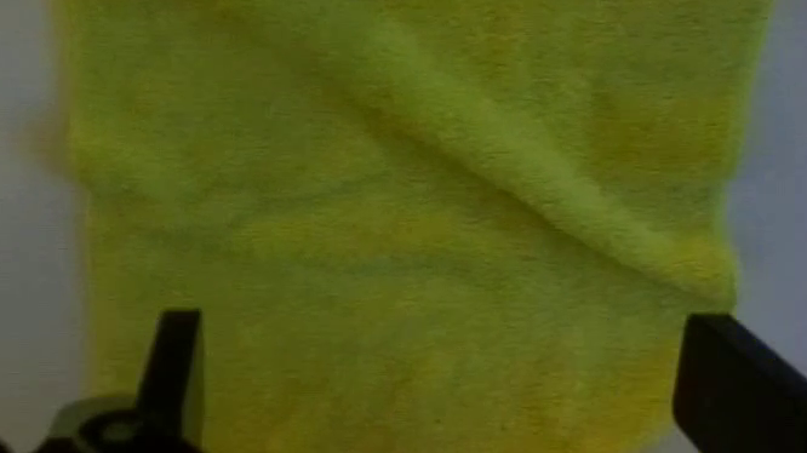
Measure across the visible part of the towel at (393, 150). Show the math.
Actual span ≈ 31.0 cm
Edge pixels: (71, 152), (737, 149)
Span in the image = √((737 − 71)² + (152 − 149)²) = 666 px
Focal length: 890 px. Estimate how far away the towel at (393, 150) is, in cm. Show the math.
Distance = focal length × actual span ÷ span in the image = 890 × 31.0 ÷ 666 = 41.4 cm
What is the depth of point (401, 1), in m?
0.392
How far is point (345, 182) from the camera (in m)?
0.427
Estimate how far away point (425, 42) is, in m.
0.396
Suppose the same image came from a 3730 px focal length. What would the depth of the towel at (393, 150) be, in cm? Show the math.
Distance = focal length × actual span ÷ span in the image = 3730 × 31.0 ÷ 666 = 173.6 cm
